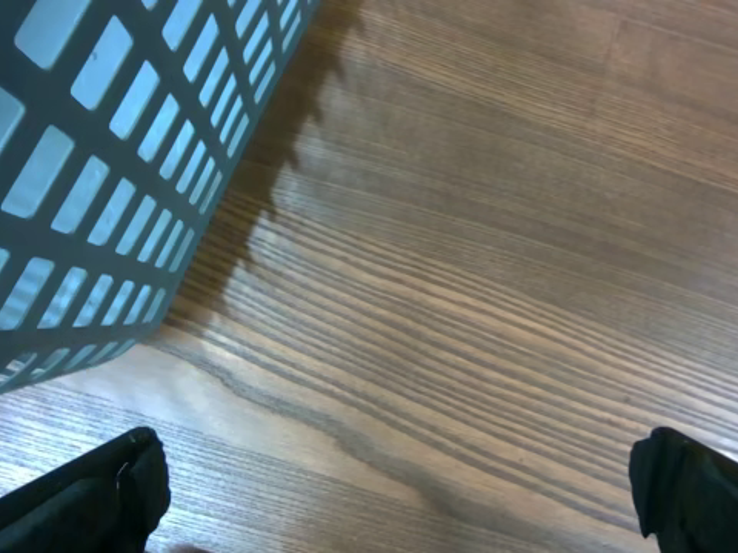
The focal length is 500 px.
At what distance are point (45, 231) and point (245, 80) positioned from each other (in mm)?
143

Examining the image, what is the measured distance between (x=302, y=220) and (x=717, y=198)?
0.288 meters

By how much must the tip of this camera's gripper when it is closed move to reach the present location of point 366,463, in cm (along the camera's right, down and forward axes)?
(-0.8, 8.2, 21.5)

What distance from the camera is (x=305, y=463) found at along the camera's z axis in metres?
0.311

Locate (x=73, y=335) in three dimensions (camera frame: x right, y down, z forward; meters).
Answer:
(-0.122, 0.025, 0.215)

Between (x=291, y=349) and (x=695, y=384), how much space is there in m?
0.266

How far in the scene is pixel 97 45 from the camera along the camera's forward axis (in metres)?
0.148

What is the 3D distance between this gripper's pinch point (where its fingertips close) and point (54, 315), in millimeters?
160

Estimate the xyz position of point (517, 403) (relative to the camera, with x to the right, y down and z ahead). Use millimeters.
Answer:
(95, 81, 313)

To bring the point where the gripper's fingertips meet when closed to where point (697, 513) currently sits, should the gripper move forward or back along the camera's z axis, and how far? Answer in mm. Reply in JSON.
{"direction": "back", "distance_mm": 19}

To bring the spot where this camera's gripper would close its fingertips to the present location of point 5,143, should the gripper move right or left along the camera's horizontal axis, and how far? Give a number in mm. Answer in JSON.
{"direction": "left", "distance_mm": 99}

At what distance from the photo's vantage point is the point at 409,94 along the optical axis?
34.4 cm

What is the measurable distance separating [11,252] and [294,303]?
181mm

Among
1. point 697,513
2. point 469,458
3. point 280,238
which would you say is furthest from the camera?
point 280,238

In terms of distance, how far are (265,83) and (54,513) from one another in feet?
0.915

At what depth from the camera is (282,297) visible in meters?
0.326

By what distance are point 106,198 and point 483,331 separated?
224 millimetres

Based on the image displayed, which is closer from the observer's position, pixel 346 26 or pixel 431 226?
pixel 431 226

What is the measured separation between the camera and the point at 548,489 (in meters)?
0.305

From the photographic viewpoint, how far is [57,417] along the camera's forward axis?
31.8cm

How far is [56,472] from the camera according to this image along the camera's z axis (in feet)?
0.253

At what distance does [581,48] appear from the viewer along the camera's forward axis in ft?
1.139

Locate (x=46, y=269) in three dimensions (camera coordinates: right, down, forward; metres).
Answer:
(-0.109, -0.002, 0.177)

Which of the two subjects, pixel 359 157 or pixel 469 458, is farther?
pixel 359 157

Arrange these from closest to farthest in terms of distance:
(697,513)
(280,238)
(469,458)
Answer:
(697,513) < (469,458) < (280,238)

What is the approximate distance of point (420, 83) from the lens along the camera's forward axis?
0.345 meters

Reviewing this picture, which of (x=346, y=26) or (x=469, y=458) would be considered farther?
(x=346, y=26)
